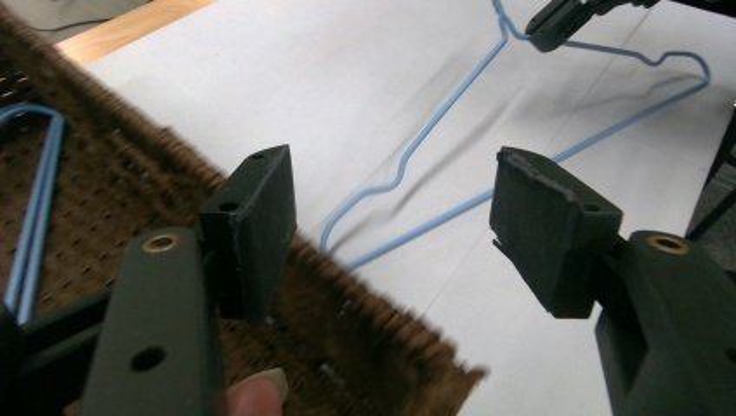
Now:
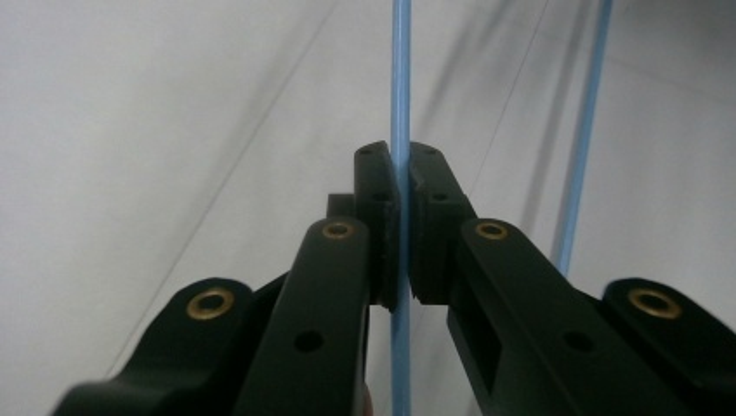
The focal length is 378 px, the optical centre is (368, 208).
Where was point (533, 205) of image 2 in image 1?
hidden
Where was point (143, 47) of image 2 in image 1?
[370, 81]
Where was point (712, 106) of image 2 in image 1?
[681, 159]
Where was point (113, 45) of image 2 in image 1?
[356, 78]
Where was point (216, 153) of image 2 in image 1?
[401, 129]
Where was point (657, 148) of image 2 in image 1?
[644, 171]
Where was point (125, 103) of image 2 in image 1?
[359, 101]
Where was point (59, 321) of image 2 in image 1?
[319, 179]
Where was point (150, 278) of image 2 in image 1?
[363, 171]
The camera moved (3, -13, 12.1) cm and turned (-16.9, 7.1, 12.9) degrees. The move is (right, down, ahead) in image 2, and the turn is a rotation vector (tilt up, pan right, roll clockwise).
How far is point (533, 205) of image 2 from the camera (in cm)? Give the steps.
Same point in image 1: hidden, so can't triangulate
Estimated depth: about 15.5 cm
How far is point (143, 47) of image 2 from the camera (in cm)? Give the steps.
Same point in image 1: (370, 81)
Lens distortion: small
With the camera's turn undone = (370, 81) rotated by (16.9, -7.1, -12.9) degrees = (272, -54)
Shift in x = 272 - 143 = 129 px
Pixels from centre = 272 - 368 = -96 px
Depth = (focal length * move right - pixels from centre * move ahead) / shift = (378 * 3 - (-96) * 12.1) / 129 = (1134 - (-1161.6)) / 129 = 2295.6 / 129 = 17.8 cm
